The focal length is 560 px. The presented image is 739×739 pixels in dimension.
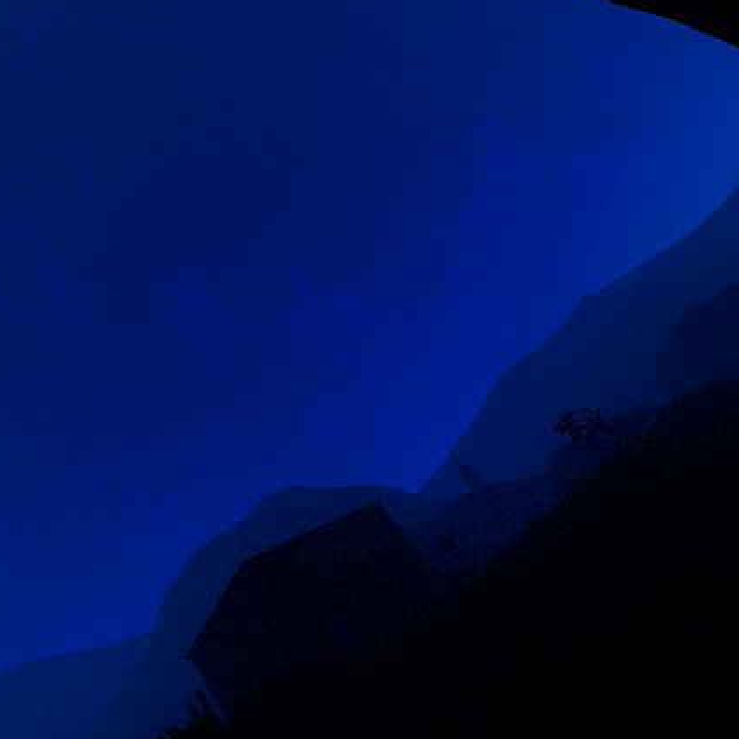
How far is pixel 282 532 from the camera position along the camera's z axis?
6725cm

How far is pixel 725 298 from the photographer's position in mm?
50453

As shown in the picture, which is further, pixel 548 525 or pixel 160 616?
pixel 160 616

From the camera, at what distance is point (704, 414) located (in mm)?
23847

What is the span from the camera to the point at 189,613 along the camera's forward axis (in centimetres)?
6484

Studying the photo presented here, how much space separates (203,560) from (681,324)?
62.5 m

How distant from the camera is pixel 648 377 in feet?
231

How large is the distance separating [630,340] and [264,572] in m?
64.6

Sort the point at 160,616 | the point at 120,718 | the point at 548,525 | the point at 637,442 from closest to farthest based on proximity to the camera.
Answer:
the point at 548,525 → the point at 637,442 → the point at 120,718 → the point at 160,616

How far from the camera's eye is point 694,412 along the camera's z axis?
25.2 meters

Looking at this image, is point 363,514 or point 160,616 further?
point 160,616

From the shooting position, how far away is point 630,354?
2920 inches

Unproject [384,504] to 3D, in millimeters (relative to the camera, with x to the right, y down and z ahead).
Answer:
(1637, 17179, 71050)

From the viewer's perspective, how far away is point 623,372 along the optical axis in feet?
243

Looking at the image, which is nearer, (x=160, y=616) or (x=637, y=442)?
(x=637, y=442)

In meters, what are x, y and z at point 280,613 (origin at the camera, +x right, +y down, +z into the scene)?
(-3.94, 10.62, 24.07)

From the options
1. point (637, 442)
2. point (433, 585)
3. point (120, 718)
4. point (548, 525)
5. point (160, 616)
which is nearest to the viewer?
point (548, 525)

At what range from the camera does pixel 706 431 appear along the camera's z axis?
20.4 metres

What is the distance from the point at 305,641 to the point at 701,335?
44.4m

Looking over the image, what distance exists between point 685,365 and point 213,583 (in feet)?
183

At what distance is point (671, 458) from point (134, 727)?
2487 inches

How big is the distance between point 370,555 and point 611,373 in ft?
187

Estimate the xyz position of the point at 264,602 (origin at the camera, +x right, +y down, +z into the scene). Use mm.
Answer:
(-4734, 10406, 24619)
